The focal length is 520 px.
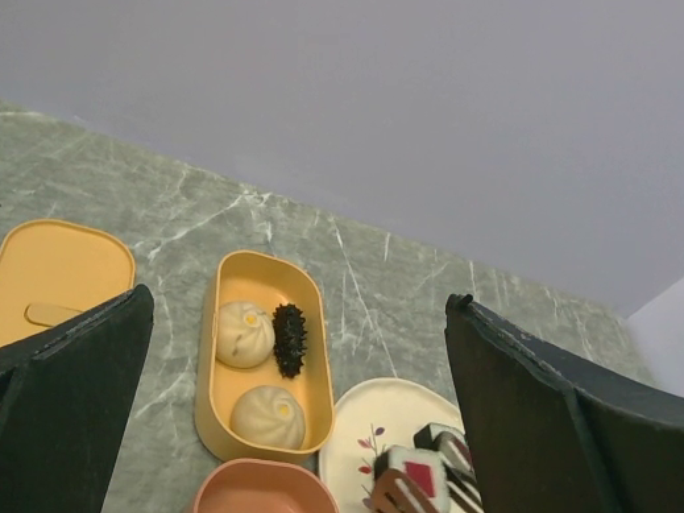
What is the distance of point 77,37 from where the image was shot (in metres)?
0.477

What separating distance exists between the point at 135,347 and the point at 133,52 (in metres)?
0.454

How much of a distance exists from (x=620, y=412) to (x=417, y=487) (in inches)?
10.90

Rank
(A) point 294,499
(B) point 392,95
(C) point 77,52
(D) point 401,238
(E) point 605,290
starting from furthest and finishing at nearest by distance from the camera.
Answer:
(E) point 605,290, (D) point 401,238, (B) point 392,95, (C) point 77,52, (A) point 294,499

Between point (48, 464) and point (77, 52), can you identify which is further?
point (77, 52)

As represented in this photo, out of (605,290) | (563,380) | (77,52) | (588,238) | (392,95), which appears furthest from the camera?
(605,290)

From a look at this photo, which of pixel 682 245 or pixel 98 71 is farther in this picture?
pixel 682 245

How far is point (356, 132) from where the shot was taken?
0.600m

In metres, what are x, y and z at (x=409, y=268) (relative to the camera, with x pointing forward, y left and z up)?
(0.680, -0.087, -0.015)

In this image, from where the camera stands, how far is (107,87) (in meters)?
0.516

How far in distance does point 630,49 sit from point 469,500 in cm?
50.3

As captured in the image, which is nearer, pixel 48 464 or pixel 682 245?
pixel 48 464

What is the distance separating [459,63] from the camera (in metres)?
0.559

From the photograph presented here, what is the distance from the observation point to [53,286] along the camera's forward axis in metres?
0.393

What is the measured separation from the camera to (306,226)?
626mm

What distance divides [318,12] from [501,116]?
25.3 cm

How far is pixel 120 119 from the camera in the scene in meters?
0.542

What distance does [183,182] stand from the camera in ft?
1.839

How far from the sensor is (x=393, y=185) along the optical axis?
66.2 centimetres

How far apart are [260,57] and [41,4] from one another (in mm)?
207

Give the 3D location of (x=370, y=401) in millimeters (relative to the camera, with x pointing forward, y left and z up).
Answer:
(484, -26, -134)

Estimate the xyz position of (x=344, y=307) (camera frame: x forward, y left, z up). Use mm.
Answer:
(564, -2, -56)

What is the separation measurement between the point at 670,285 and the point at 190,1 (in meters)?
0.870
